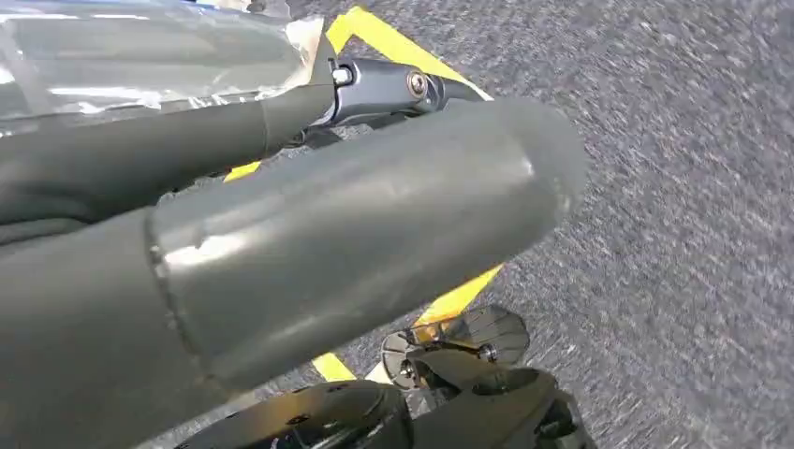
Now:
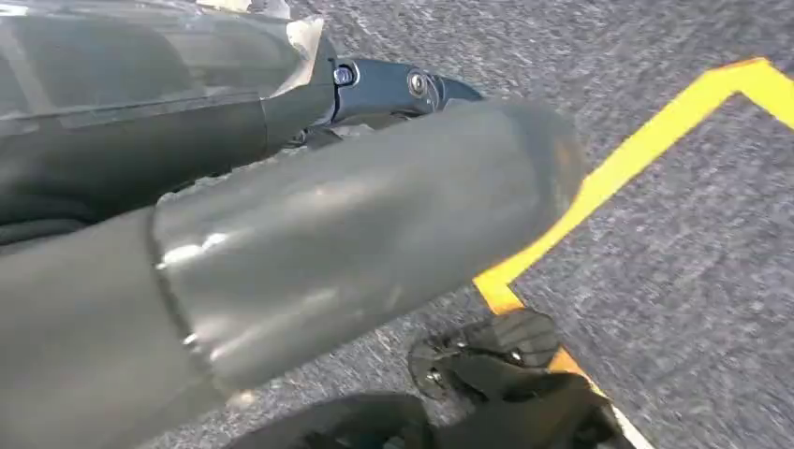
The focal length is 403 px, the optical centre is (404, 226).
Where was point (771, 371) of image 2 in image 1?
[713, 345]
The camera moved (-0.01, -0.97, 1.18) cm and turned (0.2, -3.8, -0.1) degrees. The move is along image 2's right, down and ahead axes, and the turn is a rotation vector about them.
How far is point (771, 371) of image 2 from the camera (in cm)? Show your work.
Same point in image 1: (713, 345)
Lens distortion: small
Without the rotation = (713, 345) rotated by (-0.2, 3.8, 0.1) degrees = (758, 354)
Disparity in y = 354 − 371 = -17 px
Pixels from centre = 354 − 226 = 128 px
Depth = (focal length × move down − pixels from centre × move ahead) / disparity = (403 × (-0.97) − 128 × 1.18) / (-17) = (-390.91 − 151.04) / (-17) = -541.95 / (-17) = 31.9 cm
